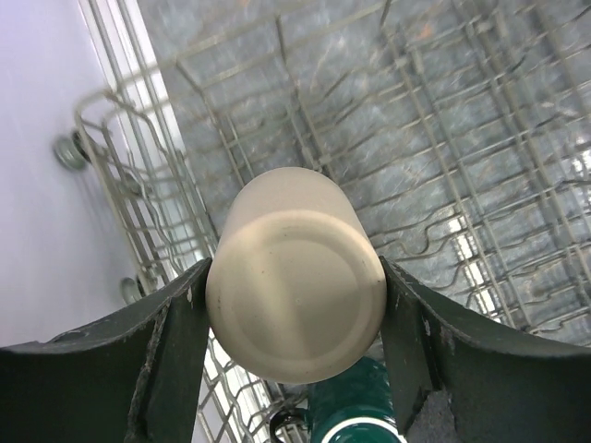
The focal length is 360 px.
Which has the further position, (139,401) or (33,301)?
(33,301)

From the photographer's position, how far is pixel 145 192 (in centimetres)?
30.9

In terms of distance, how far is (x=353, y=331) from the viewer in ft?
0.397

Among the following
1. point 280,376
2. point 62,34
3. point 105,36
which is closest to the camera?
point 280,376

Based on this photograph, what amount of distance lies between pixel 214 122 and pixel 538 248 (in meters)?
0.340

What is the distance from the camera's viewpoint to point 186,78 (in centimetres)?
35.9

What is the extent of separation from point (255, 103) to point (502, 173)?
9.91 inches

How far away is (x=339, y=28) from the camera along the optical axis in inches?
13.98

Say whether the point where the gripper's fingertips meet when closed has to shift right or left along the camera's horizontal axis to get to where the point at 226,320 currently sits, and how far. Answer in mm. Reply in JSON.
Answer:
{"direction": "left", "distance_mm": 23}

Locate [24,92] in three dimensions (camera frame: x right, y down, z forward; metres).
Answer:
(-0.203, -0.096, 0.263)

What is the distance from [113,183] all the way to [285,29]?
22.1 centimetres

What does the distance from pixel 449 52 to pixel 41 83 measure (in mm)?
363

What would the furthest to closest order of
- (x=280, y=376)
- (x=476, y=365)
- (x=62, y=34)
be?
(x=62, y=34) → (x=280, y=376) → (x=476, y=365)

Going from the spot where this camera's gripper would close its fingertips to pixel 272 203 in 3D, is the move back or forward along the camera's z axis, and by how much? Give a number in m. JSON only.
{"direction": "back", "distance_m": 0.027}

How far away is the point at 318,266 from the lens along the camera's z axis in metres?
0.116

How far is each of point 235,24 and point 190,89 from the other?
7.8cm

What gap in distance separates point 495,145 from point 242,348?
12.91 inches

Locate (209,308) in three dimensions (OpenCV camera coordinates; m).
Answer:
(-0.030, 0.028, 0.120)

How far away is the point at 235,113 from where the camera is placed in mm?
357

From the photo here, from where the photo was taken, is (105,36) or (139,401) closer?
(139,401)

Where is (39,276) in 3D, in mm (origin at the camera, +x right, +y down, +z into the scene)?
(-161, 33, 220)

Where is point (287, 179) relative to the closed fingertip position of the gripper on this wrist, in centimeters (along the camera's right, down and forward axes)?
(-0.4, -3.7, 0.1)

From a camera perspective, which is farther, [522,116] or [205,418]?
[522,116]

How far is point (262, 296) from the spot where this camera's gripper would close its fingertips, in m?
0.035

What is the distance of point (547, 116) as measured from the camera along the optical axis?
0.349m

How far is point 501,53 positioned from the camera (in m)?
0.350

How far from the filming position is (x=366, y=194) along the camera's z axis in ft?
1.161
